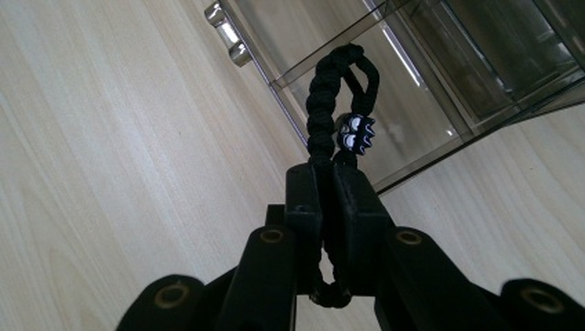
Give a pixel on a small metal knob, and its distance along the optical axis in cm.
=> x=228, y=31, 15.3 cm
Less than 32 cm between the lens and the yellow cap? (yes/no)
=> I'd need a view that shows the yellow cap, and this one doesn't.
